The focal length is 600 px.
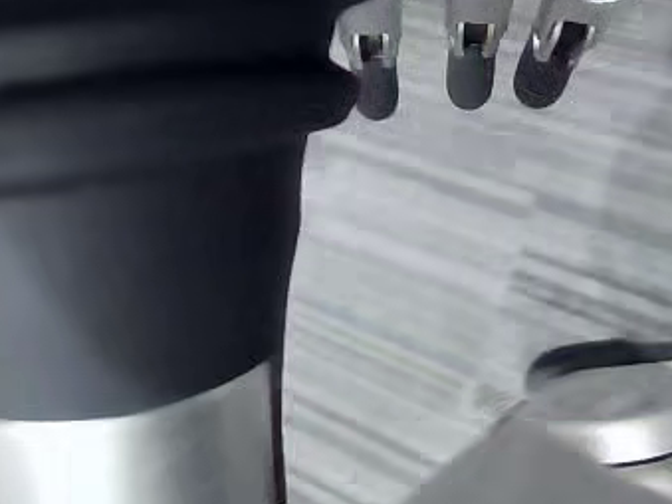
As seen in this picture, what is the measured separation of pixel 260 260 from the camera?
68 mm

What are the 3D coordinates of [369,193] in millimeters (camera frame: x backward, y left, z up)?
(-668, -38, 66)

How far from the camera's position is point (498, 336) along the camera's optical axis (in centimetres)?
61.4

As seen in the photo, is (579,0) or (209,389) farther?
(579,0)

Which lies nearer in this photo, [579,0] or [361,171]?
[579,0]

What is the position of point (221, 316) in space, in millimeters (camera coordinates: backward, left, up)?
(-66, 12, -7)

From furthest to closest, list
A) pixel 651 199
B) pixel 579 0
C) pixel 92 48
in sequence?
pixel 651 199
pixel 579 0
pixel 92 48

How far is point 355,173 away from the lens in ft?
2.209

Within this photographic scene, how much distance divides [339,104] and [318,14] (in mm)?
10

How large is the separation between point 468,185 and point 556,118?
11.1 centimetres

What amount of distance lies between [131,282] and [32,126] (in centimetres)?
1.7

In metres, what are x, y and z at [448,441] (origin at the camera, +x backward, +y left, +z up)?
(-0.638, -0.121, -0.202)

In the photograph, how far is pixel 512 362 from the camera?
61.2cm

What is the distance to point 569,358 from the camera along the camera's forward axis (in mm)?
570

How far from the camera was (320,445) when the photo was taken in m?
0.704

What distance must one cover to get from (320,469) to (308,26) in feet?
2.290

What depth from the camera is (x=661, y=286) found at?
0.535 metres

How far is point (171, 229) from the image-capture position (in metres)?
0.061

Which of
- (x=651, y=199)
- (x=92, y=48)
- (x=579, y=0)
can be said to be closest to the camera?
(x=92, y=48)

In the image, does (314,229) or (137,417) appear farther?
(314,229)

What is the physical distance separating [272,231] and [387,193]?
0.596m

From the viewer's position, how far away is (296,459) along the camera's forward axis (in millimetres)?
717

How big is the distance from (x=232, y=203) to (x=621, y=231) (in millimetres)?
562
